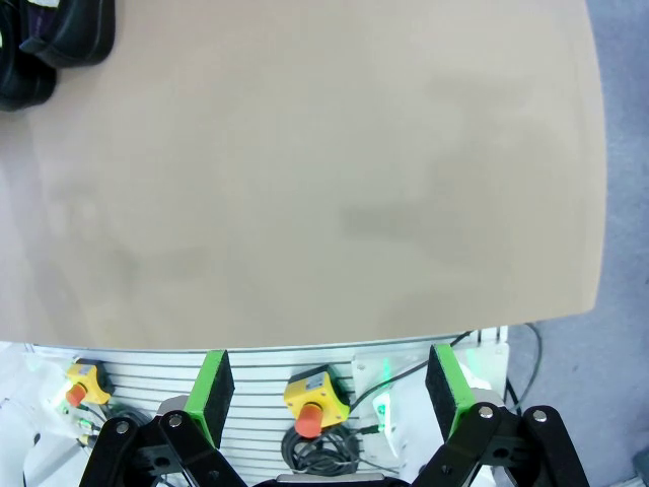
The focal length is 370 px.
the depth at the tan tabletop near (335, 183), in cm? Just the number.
32

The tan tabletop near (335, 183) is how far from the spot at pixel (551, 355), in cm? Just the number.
148

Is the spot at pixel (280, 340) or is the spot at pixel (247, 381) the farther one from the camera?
spot at pixel (247, 381)

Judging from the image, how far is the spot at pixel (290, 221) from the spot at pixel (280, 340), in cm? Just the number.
13

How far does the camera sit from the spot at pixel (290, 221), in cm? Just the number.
34

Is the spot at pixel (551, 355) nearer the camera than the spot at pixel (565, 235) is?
no

